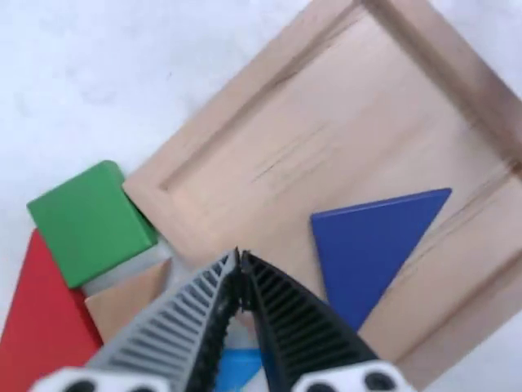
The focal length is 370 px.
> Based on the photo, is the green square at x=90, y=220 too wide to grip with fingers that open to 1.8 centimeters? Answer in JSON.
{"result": true}
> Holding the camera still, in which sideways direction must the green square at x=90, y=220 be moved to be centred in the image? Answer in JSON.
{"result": "right"}
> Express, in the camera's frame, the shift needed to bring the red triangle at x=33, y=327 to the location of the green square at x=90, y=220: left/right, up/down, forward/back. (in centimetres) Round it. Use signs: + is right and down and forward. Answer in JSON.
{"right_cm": 2, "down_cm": -4, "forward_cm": 0}
